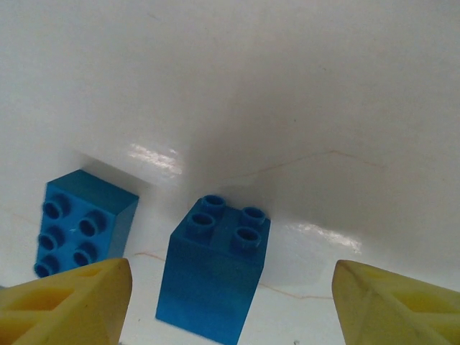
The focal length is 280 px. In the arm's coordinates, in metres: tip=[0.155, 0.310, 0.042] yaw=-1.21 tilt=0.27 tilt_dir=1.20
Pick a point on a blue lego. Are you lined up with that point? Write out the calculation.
Blue lego: at (218, 244)
Going straight down, the gripper lands at: (232, 273)
Error right in the image ≈ -0.005 m
Error up in the image ≈ 0.009 m
Image right, in the arm's axes = (cos(yaw), sin(yaw)) = (cos(-1.21), sin(-1.21)) = (0.353, -0.936)
Image up, in the arm's axes = (-sin(yaw), cos(yaw)) = (0.936, 0.353)
Move = error right × image right + error up × image up = -0.005 × (0.353, -0.936) + 0.009 × (0.936, 0.353) = (0.007, 0.008) m
New position = tip + move = (0.155, 0.310) + (0.007, 0.008) = (0.162, 0.318) m
Distance to move = √(0.007² + 0.008²) = 0.011 m
Lined up (within 0.02 m)? 0.011 < 0.02, so yes
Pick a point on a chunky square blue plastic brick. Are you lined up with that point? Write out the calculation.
Chunky square blue plastic brick: at (88, 212)
Going straight down, the gripper lands at: (232, 273)
Error right in the image ≈ -0.060 m
Error up in the image ≈ 0.012 m
Image right, in the arm's axes = (cos(yaw), sin(yaw)) = (cos(-1.21), sin(-1.21)) = (0.353, -0.936)
Image up, in the arm's axes = (-sin(yaw), cos(yaw)) = (0.936, 0.353)
Move = error right × image right + error up × image up = -0.060 × (0.353, -0.936) + 0.012 × (0.936, 0.353) = (-0.010, 0.060) m
New position = tip + move = (0.155, 0.310) + (-0.010, 0.060) = (0.145, 0.370) m
Distance to move = √((-0.010)² + 0.060²) = 0.061 m
Lined up (within 0.02 m)? 0.061 ≥ 0.02, so no
